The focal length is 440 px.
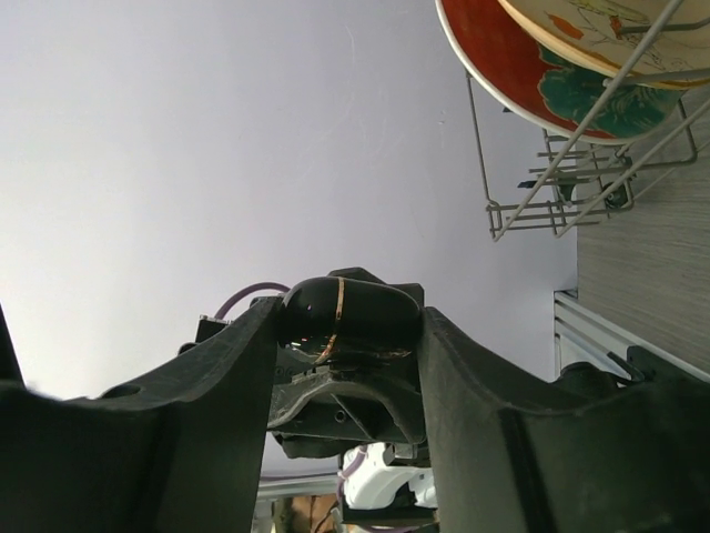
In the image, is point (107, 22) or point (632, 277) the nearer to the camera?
point (632, 277)

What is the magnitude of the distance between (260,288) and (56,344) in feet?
1.207

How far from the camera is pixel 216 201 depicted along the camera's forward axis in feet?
2.238

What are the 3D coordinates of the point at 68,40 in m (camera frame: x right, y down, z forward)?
(-0.426, -0.333, 0.635)

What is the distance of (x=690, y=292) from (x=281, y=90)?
1.879 ft

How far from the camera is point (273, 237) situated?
27.31 inches

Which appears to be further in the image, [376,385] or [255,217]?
[255,217]

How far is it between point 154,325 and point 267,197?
11.45 inches

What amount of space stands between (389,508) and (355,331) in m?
0.460

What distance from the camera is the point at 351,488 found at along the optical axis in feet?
1.571

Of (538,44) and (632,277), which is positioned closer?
(538,44)

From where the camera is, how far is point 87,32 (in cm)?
63.3

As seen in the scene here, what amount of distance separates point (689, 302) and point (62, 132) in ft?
2.779

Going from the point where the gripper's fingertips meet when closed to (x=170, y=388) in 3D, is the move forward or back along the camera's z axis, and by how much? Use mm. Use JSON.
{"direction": "back", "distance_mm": 72}

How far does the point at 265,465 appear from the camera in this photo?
3.55 inches

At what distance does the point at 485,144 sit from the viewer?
0.663 m

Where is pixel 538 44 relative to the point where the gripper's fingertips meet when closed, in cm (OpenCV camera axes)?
(14.5, -19.1, 18.8)

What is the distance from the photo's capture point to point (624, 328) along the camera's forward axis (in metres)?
0.530

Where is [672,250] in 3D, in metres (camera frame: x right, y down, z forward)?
(0.316, -0.015, 0.430)

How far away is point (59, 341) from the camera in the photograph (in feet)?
2.395

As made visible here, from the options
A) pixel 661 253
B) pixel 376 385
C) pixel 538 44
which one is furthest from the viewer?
pixel 661 253

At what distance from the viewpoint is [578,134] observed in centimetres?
27.3

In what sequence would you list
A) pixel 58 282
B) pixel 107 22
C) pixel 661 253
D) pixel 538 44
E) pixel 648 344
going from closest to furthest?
pixel 538 44, pixel 661 253, pixel 648 344, pixel 107 22, pixel 58 282

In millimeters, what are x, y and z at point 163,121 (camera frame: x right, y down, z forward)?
(-295, -220, 658)

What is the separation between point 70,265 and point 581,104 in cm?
75.1

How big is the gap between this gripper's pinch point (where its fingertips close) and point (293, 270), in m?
0.564

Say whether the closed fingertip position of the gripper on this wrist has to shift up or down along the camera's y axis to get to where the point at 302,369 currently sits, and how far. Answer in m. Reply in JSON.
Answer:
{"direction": "down", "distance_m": 0.023}
